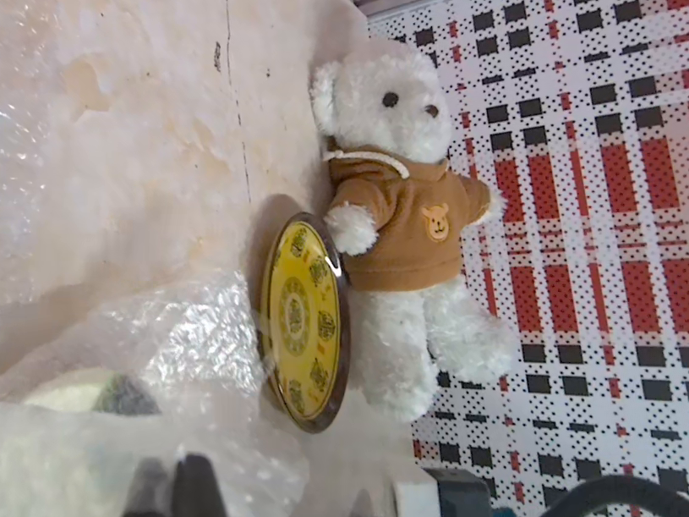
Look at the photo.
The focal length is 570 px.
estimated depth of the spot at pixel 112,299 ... 0.273 m
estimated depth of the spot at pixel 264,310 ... 0.400 m
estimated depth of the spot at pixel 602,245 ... 0.730 m
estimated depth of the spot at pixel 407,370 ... 0.545 m
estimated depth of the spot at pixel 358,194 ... 0.528 m
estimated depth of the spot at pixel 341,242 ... 0.509 m
